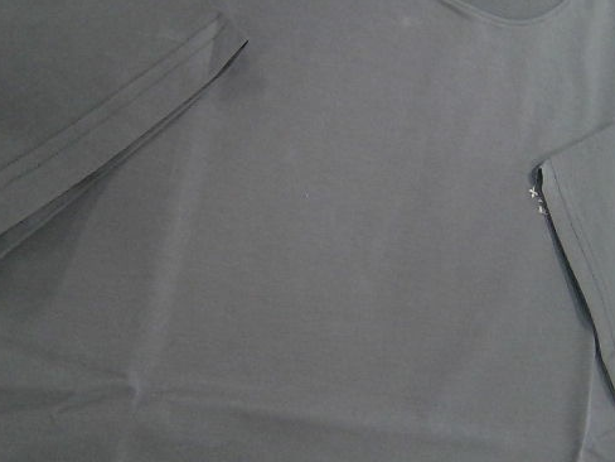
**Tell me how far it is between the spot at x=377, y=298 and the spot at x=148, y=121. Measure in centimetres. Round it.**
15

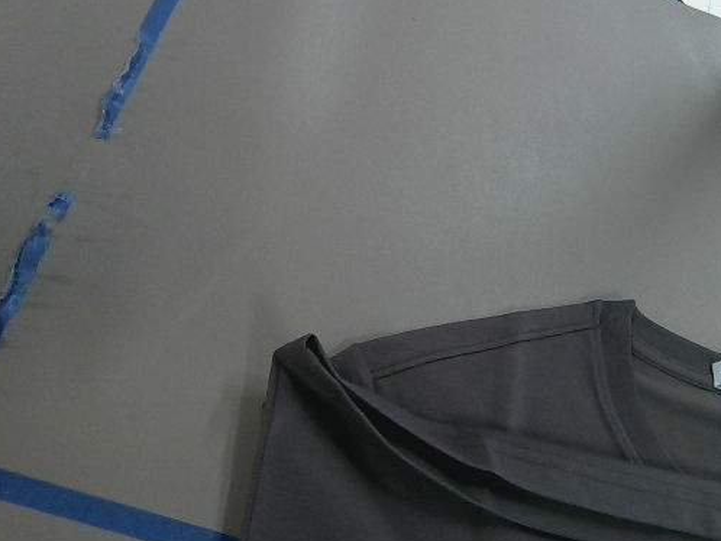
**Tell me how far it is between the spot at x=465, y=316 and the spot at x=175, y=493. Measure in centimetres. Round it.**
15

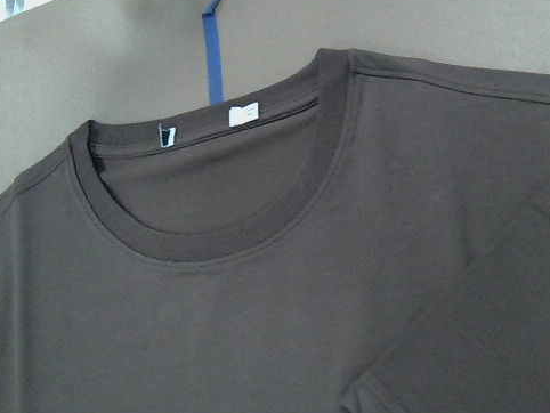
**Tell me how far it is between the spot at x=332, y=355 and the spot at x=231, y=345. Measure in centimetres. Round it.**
6

